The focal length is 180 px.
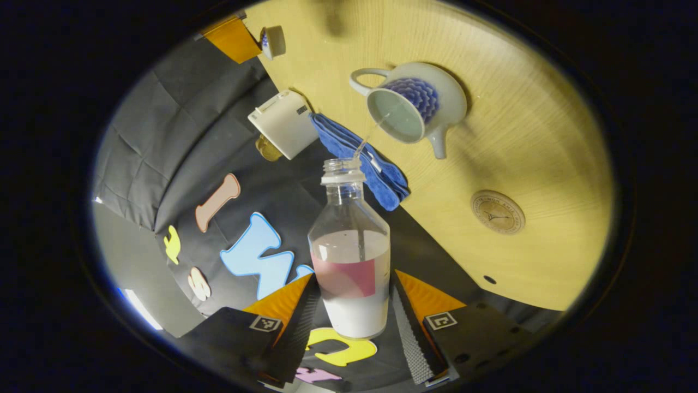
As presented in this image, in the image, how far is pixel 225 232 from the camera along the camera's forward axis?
550 millimetres

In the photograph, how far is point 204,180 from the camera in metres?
0.607

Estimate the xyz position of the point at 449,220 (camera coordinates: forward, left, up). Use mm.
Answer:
(351, -226, -54)

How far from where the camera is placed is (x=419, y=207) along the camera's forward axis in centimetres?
43.5

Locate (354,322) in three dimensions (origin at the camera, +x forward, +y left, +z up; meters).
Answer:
(0.109, -0.004, -0.115)

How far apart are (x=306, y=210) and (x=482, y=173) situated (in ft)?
1.593

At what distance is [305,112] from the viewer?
440 millimetres

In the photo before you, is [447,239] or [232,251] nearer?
[447,239]

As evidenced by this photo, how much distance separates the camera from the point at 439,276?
1.581ft

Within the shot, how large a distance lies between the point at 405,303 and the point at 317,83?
1.393 feet

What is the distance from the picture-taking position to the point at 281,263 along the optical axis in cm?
50.8

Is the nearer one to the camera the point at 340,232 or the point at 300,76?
the point at 340,232

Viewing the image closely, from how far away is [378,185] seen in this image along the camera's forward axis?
46.2cm

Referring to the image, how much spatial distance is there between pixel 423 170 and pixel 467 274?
0.513 meters

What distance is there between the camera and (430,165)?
26.0 centimetres

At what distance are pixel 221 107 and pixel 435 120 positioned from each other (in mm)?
832

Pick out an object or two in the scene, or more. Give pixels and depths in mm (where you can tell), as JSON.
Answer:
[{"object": "lid", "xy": [271, 42]}, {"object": "bottle", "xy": [349, 256], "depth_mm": 101}]

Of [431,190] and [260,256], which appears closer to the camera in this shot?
[431,190]
